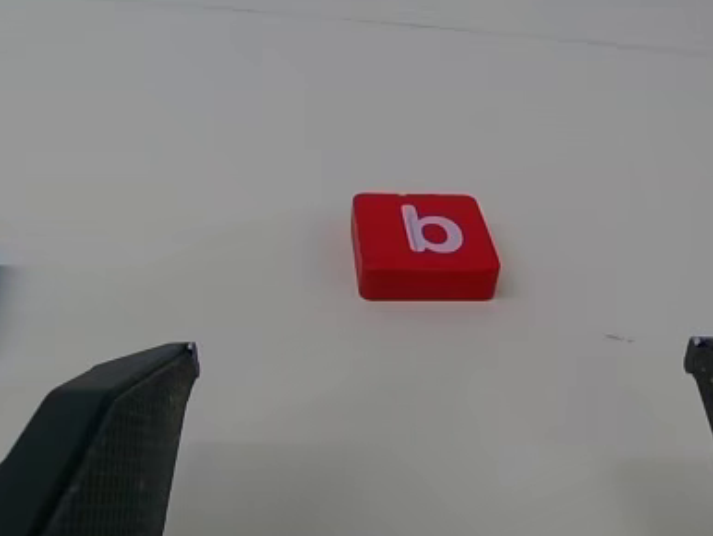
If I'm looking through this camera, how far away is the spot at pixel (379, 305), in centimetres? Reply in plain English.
Along the camera's viewing axis, the spot at pixel (379, 305) is 16.5 centimetres out.
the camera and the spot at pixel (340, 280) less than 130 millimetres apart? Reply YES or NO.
NO
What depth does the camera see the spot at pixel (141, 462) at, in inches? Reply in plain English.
Along the camera's viewing axis, the spot at pixel (141, 462) is 3.1 inches out.
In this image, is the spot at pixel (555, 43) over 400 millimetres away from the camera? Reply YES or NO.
NO
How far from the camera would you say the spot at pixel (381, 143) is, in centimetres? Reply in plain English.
The spot at pixel (381, 143) lies at roughly 22.0 centimetres from the camera.
